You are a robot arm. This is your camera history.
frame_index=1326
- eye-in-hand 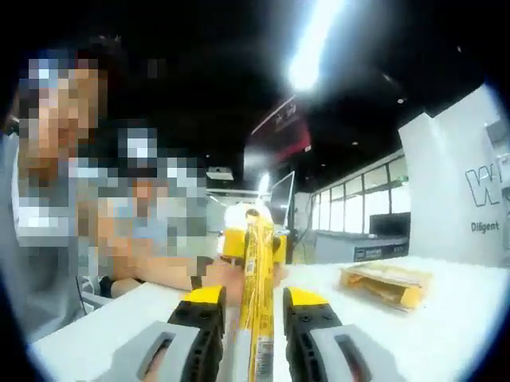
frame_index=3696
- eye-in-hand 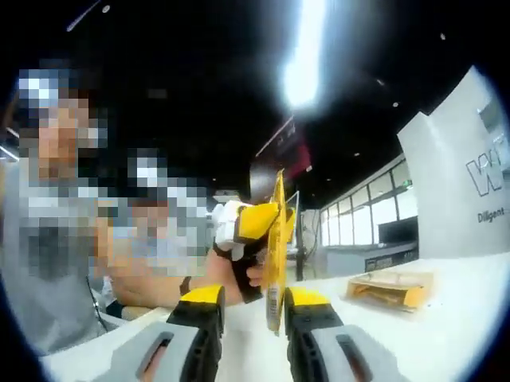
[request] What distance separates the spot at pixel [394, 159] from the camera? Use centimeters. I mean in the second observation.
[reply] 261
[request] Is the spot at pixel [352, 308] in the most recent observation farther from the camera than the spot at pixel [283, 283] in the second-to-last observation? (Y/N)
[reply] N
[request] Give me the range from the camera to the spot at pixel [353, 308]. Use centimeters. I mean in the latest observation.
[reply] 27
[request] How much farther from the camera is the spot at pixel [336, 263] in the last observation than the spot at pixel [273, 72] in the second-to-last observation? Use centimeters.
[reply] 91
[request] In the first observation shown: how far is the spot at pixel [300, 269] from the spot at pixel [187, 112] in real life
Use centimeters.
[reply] 268
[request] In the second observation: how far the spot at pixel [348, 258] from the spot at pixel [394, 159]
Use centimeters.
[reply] 253
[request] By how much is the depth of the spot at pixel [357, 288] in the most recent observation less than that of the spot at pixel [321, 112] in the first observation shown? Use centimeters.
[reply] 169
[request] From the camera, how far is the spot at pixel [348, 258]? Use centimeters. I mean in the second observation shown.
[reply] 208
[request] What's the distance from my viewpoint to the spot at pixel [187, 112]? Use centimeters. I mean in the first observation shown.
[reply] 219
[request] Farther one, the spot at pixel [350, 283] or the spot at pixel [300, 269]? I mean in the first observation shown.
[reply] spot at pixel [300, 269]
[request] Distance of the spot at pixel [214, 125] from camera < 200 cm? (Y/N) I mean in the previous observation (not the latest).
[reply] N
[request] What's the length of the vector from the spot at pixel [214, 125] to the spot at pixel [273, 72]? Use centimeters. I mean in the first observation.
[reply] 141
